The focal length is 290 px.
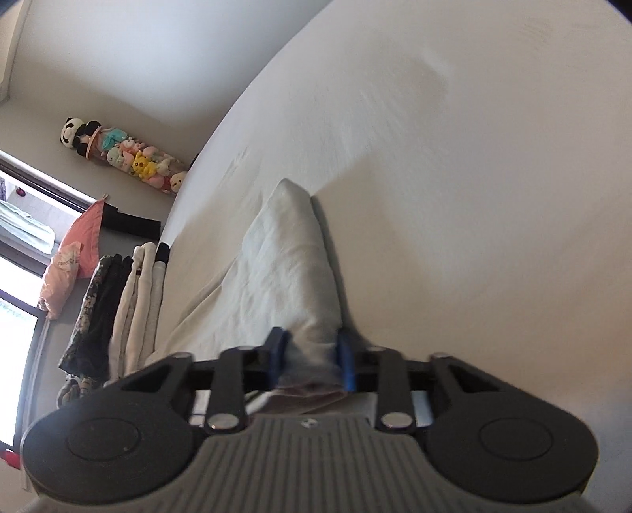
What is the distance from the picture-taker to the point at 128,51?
1219 mm

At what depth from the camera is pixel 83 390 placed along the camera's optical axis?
351mm

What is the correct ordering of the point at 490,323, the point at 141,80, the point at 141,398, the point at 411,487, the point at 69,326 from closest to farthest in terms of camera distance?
the point at 411,487
the point at 141,398
the point at 490,323
the point at 69,326
the point at 141,80

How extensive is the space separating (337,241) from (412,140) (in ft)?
0.290

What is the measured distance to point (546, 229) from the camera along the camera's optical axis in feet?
0.319

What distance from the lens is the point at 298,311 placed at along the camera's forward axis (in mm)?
146

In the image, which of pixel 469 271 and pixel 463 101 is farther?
pixel 463 101

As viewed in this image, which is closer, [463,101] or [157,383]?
[157,383]

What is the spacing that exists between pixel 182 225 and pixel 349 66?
1.806ft

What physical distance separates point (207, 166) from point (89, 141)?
61.61 inches

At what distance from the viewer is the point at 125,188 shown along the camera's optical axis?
1.762 meters

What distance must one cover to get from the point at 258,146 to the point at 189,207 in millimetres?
357

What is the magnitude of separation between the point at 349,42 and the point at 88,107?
7.031ft

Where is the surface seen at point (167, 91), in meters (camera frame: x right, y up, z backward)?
(-0.937, 1.146, -1.521)

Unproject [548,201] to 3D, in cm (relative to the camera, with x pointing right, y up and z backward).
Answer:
(10.7, 2.9, -9.9)

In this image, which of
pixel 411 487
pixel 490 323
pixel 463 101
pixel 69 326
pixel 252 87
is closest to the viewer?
pixel 411 487

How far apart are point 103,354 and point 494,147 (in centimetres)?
58.7

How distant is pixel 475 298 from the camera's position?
0.116 m

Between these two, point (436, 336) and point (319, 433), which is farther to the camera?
point (436, 336)

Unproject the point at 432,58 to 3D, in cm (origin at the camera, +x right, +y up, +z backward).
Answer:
(10.6, 18.1, -19.4)

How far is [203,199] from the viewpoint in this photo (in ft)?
1.955

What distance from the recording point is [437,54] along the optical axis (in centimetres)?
19.0

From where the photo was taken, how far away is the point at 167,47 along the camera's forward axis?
1275 millimetres
